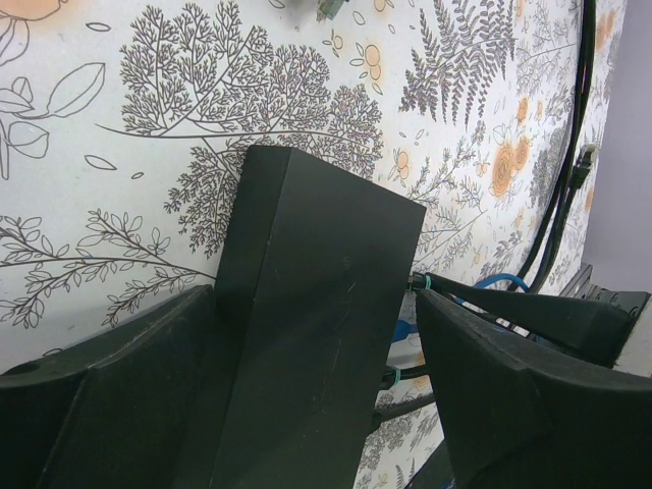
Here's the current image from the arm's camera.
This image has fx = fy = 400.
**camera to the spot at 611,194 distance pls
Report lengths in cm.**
62.8

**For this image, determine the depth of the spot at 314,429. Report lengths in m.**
0.178

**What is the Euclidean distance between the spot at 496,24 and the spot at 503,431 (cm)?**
28.6

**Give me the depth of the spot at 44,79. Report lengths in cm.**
10.4

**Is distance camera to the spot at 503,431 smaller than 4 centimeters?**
No.

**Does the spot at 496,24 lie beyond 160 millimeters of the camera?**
Yes.

